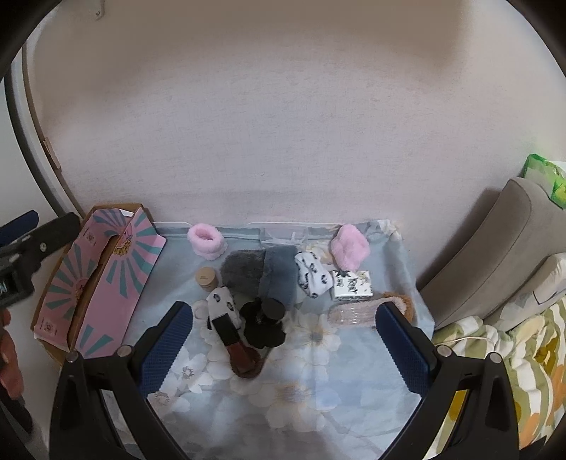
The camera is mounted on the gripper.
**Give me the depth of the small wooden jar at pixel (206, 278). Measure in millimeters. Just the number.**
270

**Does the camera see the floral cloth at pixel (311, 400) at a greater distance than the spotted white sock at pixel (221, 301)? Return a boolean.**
False

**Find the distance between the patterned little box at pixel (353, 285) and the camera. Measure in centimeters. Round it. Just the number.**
26

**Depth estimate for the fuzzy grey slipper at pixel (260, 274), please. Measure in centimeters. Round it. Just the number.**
28

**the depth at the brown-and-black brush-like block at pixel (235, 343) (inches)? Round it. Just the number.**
9

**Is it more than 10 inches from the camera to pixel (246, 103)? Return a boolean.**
False

